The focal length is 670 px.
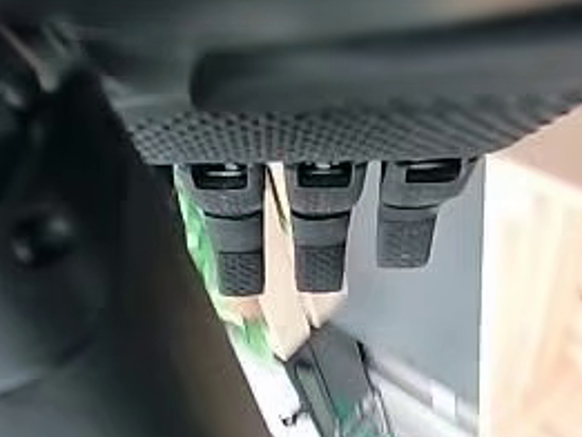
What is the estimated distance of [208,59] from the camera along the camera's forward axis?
6.5cm

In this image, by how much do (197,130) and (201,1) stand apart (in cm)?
3.7

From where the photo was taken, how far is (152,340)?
0.204 feet

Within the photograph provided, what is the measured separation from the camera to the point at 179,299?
0.219 feet

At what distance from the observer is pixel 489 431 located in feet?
2.142

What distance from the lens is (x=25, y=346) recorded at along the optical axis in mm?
54

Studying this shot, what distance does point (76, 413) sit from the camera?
0.057 meters

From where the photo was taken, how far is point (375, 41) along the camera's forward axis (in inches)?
2.38

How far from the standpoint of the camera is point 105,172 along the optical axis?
61mm

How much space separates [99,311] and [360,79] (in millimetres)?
32

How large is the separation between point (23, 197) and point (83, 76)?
0.014 meters

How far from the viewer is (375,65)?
6.4cm

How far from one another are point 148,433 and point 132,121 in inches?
1.49

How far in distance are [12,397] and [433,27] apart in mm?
46

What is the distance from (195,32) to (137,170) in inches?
0.53

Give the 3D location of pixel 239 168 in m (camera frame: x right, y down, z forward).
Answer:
(-0.010, -0.009, 0.134)

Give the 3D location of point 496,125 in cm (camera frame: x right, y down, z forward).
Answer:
(2.5, -1.1, 8.9)

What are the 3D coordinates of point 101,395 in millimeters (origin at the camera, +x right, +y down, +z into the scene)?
(-17, 16, 58)
